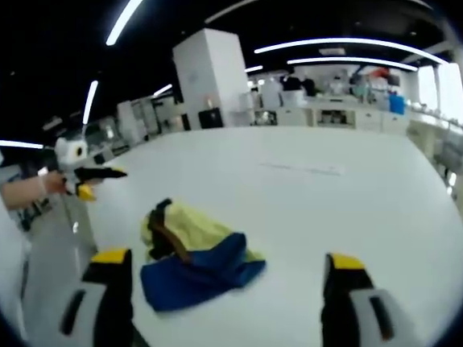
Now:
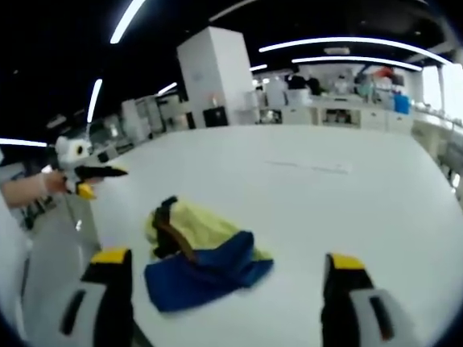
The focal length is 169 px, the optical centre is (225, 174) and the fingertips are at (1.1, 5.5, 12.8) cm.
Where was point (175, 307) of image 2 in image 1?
[171, 306]
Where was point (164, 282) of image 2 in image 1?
[160, 283]
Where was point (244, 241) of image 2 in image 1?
[236, 243]
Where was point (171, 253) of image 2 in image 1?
[166, 254]
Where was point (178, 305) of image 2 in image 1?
[174, 305]
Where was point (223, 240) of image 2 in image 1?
[216, 241]
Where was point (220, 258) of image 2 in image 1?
[213, 260]
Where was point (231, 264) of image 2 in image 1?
[224, 265]
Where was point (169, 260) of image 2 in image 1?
[164, 261]
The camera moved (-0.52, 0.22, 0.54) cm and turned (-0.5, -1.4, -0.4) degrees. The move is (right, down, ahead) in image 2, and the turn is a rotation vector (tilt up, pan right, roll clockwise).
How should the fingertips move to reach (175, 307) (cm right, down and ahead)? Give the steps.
Same point in image 1: (171, 306)
Lens distortion: too large to triangulate
Estimated depth ≈ 17.9 cm
Right of the camera ≈ -7.1 cm
Down from the camera ≈ 18.9 cm
From the fingertips = (right, down, depth) - fingertips = (-7.1, 18.9, 17.9) - (1.1, 5.5, 12.8) = (-8.2, 13.4, 5.1) cm
Would the fingertips close on that exact spot? no
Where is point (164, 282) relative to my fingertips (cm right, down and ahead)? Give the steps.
Same point in image 1: (160, 283)
Lens distortion: too large to triangulate
Estimated depth ≈ 22.0 cm
Right of the camera ≈ -9.8 cm
Down from the camera ≈ 17.3 cm
From the fingertips = (right, down, depth) - fingertips = (-9.8, 17.3, 22.0) - (1.1, 5.5, 12.8) = (-10.9, 11.8, 9.2) cm
Would the fingertips close on that exact spot? no
